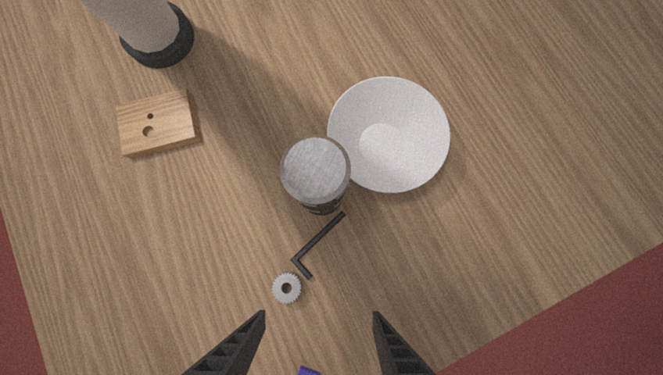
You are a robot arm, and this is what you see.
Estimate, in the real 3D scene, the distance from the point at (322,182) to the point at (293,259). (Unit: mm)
148
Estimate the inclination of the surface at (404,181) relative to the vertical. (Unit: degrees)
44
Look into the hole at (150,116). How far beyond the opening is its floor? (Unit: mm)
7
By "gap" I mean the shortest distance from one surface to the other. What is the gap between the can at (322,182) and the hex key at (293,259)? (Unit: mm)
5
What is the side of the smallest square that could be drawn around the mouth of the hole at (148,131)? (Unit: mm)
14
